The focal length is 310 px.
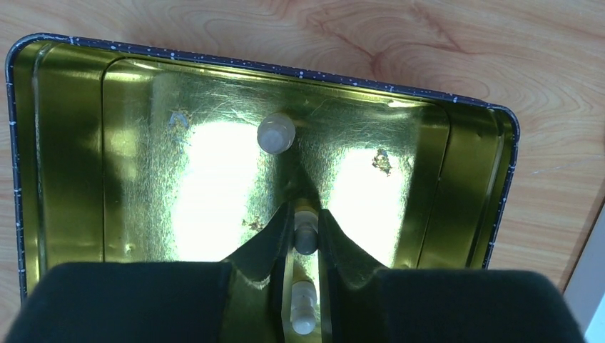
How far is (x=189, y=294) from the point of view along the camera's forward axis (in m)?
0.032

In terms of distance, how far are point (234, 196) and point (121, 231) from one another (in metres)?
0.061

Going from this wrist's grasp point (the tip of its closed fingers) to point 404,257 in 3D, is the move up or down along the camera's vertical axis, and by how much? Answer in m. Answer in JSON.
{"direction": "down", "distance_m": 0.027}

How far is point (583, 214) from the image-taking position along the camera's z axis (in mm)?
175

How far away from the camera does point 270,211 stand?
0.532 feet

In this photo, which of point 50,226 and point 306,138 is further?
point 306,138

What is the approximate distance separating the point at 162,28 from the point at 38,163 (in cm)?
7.8

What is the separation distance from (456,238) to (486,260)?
23mm

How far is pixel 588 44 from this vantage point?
154mm

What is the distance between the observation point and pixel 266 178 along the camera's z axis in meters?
0.157

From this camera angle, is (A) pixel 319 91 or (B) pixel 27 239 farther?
(A) pixel 319 91

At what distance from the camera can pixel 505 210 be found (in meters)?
0.172

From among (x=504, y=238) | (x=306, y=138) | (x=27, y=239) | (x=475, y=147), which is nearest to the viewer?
(x=27, y=239)

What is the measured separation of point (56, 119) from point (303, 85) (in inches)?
3.88

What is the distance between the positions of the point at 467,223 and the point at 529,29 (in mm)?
104

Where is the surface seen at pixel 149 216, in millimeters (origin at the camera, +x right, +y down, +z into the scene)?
(-82, 21, 159)

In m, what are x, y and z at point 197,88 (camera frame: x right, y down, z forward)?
(-0.052, -0.040, 0.144)

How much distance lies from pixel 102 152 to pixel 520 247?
0.230 metres

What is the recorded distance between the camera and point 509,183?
0.107 meters

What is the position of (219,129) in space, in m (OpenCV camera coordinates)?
(-0.043, -0.022, 0.150)

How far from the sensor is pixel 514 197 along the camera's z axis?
17.0 cm

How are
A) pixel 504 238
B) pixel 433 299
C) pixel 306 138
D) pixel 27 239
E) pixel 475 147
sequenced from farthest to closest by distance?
1. pixel 504 238
2. pixel 306 138
3. pixel 475 147
4. pixel 27 239
5. pixel 433 299

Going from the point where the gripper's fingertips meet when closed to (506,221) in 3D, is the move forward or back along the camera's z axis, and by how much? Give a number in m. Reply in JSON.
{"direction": "forward", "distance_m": 0.024}

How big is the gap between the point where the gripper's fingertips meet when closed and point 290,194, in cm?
1.6

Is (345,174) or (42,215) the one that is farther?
(345,174)

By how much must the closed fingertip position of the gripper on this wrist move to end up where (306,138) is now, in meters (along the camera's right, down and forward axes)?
(0.000, -0.036, 0.004)

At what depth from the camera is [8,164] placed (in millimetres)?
152
